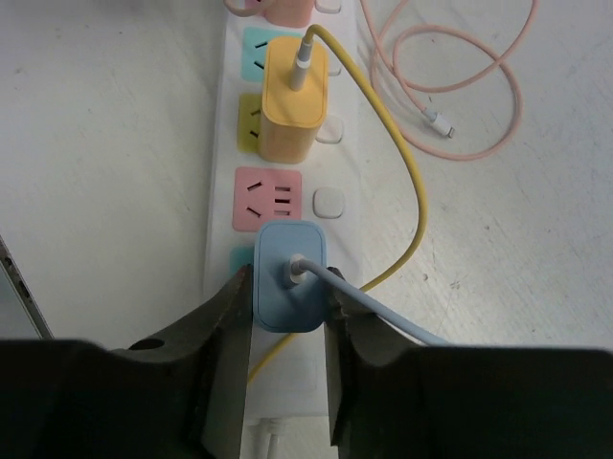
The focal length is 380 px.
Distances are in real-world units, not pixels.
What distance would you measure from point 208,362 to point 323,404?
0.126 meters

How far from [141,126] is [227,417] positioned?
18.3 cm

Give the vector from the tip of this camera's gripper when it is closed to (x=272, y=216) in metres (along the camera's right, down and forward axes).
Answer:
(-0.011, -0.026, 0.039)

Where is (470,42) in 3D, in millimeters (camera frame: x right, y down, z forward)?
(120, -141, 271)

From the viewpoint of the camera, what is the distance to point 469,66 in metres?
0.265

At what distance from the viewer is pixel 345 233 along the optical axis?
200 millimetres

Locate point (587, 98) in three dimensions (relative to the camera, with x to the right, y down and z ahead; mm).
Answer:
(211, -103, 278)

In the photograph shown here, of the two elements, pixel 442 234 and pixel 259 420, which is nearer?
pixel 259 420

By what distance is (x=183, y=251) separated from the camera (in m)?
0.205

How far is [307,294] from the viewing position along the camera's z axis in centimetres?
14.0

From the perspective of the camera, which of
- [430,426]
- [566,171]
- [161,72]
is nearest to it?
[430,426]

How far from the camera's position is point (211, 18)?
238 millimetres

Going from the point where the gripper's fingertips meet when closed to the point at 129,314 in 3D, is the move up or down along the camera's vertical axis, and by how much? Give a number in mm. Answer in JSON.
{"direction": "down", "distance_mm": 25}

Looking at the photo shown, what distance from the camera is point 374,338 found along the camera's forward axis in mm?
81

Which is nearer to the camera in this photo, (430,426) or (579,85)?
(430,426)

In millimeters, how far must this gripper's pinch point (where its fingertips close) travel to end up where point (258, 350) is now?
51

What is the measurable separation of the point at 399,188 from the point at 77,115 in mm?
194

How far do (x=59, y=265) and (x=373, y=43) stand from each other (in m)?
0.236

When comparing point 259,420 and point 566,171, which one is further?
point 566,171

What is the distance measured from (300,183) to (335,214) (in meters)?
0.025

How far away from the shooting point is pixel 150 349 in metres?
0.071

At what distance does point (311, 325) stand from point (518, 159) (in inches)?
8.02

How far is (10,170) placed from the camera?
19.8 cm

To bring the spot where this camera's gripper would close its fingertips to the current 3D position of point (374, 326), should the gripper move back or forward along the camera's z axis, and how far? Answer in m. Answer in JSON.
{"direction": "back", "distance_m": 0.060}

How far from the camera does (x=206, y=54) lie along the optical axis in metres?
0.232

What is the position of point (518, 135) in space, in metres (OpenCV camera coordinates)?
(0.148, -0.070, 0.260)

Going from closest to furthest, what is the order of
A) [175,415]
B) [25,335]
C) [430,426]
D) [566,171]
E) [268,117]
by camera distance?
1. [430,426]
2. [175,415]
3. [268,117]
4. [25,335]
5. [566,171]
